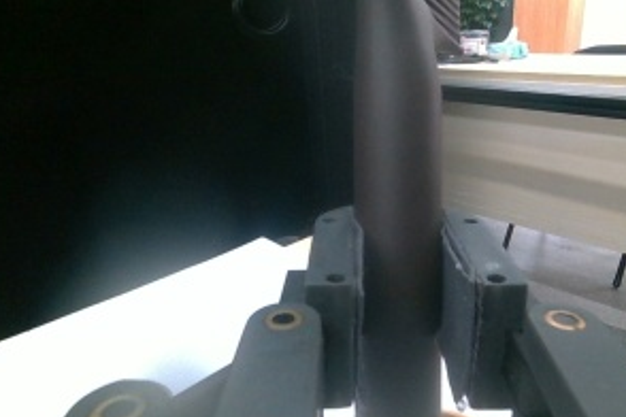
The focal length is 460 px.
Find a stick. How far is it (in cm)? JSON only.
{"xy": [394, 177], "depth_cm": 9.0}
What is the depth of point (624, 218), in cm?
128.6
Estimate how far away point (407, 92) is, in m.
0.087
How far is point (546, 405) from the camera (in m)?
0.065
